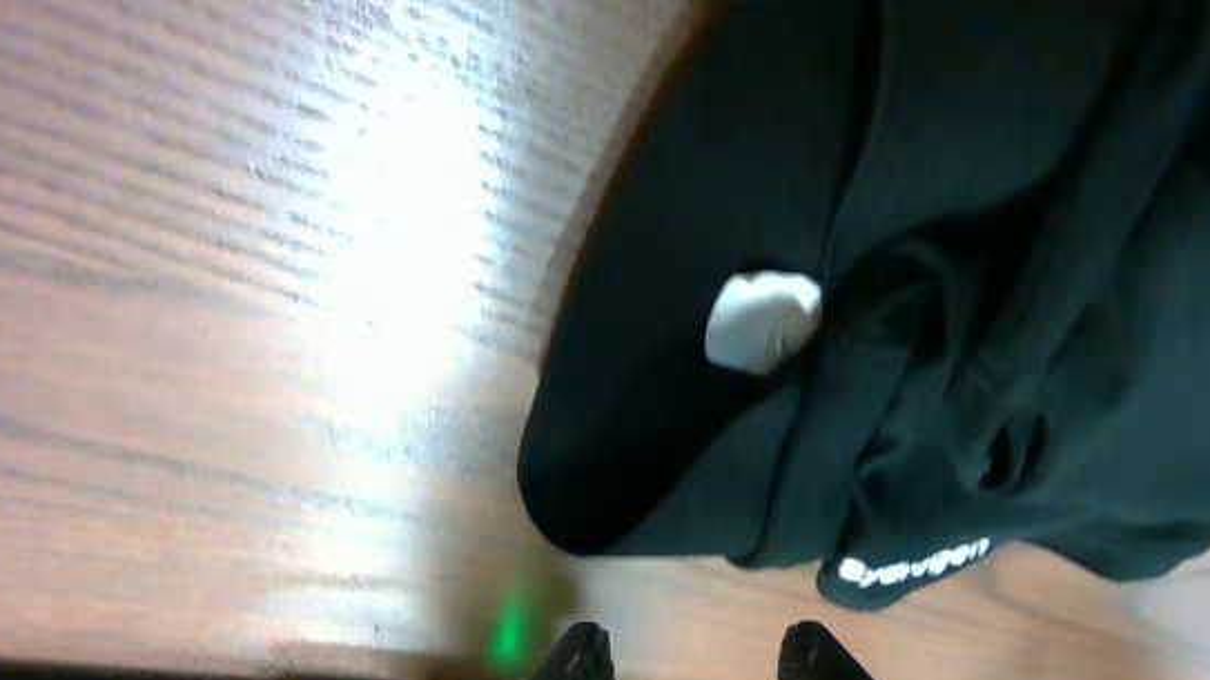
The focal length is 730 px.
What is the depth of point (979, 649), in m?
0.353
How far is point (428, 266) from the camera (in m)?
0.167
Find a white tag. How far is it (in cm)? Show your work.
Position in the image: (760, 331)
Edges: (712, 311), (814, 331)
Apparent size = √((814 - 712)² + (331 - 311)²) = 104 px
True size ≈ 2.5 cm
Depth = focal length · true size / apparent size = 730 · 2.5 / 104 = 17.5 cm
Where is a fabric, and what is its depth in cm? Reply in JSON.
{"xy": [1081, 204], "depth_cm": 15.8}
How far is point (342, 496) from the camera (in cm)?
22.0
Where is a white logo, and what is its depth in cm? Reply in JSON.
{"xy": [923, 567], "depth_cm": 21.6}
